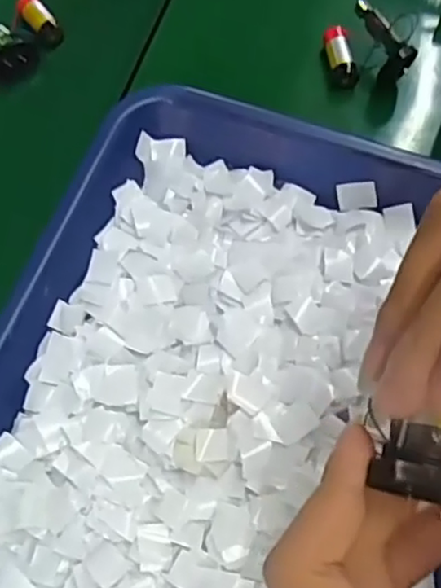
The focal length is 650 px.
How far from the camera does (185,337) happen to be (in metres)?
0.332

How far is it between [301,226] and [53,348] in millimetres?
149

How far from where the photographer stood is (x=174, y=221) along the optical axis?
0.356 meters

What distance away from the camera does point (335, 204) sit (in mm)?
370

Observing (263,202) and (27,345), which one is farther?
(263,202)

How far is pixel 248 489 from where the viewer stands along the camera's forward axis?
0.299 meters

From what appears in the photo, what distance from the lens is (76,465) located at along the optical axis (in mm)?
303

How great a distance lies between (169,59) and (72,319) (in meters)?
0.387

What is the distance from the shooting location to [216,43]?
0.612m

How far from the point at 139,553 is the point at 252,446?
70 mm

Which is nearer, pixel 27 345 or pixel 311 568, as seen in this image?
pixel 311 568

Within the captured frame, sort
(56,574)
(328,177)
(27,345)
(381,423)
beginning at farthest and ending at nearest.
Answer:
(328,177) > (27,345) > (56,574) > (381,423)

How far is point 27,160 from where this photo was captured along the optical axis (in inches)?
34.08

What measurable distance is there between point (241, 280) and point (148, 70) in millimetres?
381

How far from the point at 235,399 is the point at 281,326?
46 millimetres

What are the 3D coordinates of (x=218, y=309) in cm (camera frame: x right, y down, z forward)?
(-0.1, 0.8, 33.6)

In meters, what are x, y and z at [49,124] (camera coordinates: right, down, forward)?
(-0.227, -0.225, 0.852)

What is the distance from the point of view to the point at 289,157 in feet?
1.199

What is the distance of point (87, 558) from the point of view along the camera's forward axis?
286 mm

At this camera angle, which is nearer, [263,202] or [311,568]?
[311,568]

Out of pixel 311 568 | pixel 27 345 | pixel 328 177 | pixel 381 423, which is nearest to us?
pixel 311 568

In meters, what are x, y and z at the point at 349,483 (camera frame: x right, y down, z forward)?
(0.033, 0.049, 0.169)

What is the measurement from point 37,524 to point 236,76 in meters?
0.478
